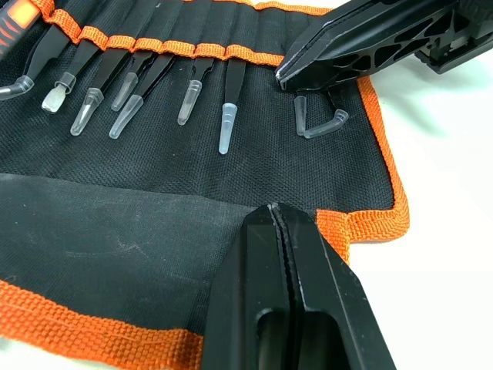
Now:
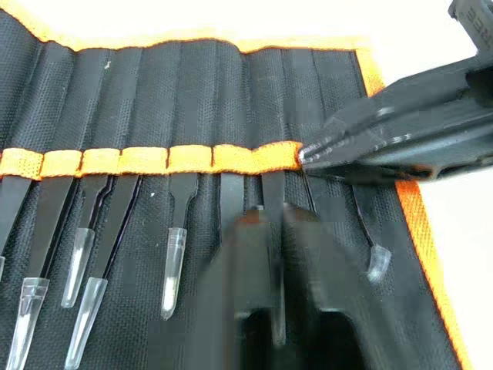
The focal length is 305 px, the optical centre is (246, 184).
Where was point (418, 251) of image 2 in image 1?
[365, 99]
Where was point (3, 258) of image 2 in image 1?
[75, 78]
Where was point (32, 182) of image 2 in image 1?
[99, 50]
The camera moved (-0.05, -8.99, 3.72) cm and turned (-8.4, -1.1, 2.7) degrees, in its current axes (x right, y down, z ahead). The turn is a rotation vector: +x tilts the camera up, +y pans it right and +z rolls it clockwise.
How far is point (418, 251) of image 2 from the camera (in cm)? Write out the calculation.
Match in image 1: (365, 99)
Lens distortion: small
Without the rotation = (365, 99) rotated by (8.4, 1.1, -2.7) degrees = (373, 41)
Parallax in y = 41 - 251 = -210 px
Pixels from centre = 41 - 184 = -143 px
Depth = (focal length * move down - pixels from centre * move ahead) / parallax = (305 * (-8.99) - (-143) * 3.72) / (-210) = (-2741.95 - (-531.96)) / (-210) = -2209.99 / (-210) = 10.5 cm
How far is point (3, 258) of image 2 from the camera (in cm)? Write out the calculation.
Match in image 1: (75, 78)
Lens distortion: small
Without the rotation = (75, 78) rotated by (8.4, 1.1, -2.7) degrees = (66, 35)
Parallax in y = 35 - 258 = -223 px
Pixels from centre = 35 - 184 = -149 px
Depth = (focal length * move down - pixels from centre * move ahead) / parallax = (305 * (-8.99) - (-149) * 3.72) / (-223) = (-2741.95 - (-554.28)) / (-223) = -2187.67 / (-223) = 9.8 cm
